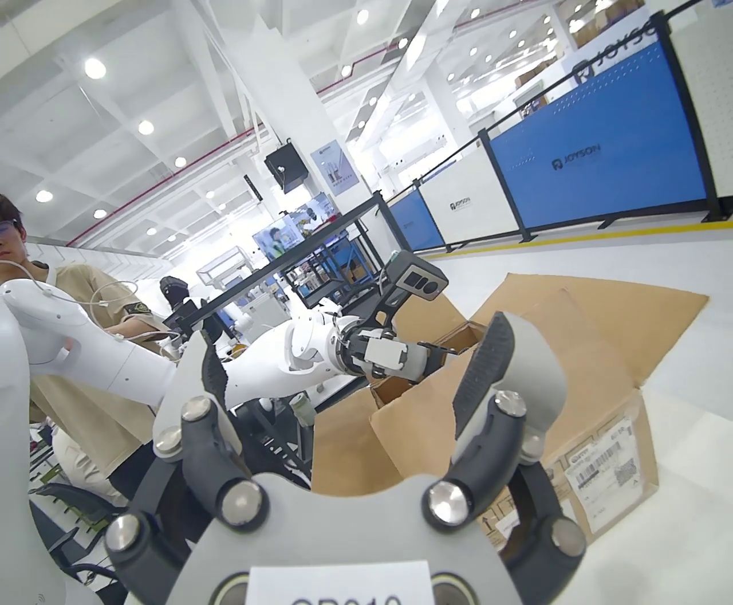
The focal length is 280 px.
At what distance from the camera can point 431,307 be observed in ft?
1.89

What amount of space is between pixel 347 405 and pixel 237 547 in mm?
462

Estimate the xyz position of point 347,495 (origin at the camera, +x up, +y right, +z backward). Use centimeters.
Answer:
(-22.9, -1.3, -32.0)

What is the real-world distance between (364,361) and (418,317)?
32.9 cm

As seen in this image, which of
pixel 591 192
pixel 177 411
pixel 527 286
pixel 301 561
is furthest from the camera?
pixel 591 192

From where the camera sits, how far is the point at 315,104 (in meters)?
3.03

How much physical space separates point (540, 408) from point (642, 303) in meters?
0.34

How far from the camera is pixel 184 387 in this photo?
3.44 inches

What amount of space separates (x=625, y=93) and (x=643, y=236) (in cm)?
91.3

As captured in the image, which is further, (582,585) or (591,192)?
(591,192)

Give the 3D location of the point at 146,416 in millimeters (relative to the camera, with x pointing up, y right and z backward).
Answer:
(-307, -554, -707)

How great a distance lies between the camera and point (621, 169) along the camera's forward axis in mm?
1775

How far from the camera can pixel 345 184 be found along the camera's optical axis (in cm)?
313.7

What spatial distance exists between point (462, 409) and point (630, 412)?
0.970 ft

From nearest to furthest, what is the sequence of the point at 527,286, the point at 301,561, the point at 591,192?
1. the point at 301,561
2. the point at 527,286
3. the point at 591,192

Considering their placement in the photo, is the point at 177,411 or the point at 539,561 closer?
the point at 539,561

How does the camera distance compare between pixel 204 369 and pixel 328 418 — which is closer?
pixel 204 369

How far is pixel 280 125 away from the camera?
2989mm

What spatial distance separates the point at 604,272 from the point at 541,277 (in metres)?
1.68

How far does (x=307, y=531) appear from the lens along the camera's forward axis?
0.174ft

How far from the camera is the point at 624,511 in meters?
0.27

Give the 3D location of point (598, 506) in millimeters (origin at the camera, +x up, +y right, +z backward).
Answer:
(-218, 255, -269)

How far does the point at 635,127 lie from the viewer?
1.56 metres
